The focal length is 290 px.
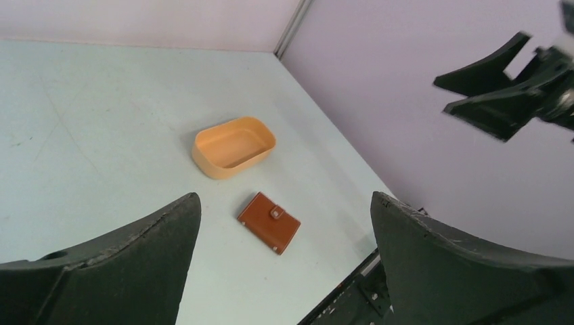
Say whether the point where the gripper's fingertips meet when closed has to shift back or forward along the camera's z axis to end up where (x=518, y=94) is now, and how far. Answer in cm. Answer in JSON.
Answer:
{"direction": "forward", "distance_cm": 17.1}

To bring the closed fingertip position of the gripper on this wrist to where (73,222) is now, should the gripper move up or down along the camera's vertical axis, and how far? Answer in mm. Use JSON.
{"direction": "down", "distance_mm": 65}

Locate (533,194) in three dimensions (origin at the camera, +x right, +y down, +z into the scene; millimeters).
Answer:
(576, 73, 676)

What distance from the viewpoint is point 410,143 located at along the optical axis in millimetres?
841

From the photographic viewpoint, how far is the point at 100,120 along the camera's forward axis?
526 millimetres

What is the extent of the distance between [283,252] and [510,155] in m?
0.590

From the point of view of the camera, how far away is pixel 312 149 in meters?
0.781

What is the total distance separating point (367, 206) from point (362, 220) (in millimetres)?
55

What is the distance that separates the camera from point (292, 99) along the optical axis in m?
0.889

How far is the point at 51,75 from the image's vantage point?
0.532 meters

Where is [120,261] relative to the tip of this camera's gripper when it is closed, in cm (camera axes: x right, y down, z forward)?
(-4.4, 0.9, -7.2)

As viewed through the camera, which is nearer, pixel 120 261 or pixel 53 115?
pixel 120 261

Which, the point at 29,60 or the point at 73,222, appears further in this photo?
the point at 29,60

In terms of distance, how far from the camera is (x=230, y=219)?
52.9 centimetres

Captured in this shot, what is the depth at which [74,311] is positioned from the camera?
0.062 metres

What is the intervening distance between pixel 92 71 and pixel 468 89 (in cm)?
68.4

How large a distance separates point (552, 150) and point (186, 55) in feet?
2.959

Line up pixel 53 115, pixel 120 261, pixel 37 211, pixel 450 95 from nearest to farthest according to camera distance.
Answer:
pixel 120 261 < pixel 37 211 < pixel 53 115 < pixel 450 95

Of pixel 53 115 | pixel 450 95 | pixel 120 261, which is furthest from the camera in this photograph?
pixel 450 95

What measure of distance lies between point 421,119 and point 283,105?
1.272 ft

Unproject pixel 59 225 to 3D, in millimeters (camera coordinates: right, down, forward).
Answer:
(-314, 85, 396)

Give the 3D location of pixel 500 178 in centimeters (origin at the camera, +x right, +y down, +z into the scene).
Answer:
(52.5, 3.7, 71.4)

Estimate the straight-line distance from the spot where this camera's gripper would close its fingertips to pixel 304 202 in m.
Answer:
0.503

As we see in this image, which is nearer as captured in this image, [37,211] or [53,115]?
[37,211]

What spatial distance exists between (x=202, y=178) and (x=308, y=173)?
0.266 m

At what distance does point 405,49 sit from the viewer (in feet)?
2.576

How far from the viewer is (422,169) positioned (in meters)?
0.838
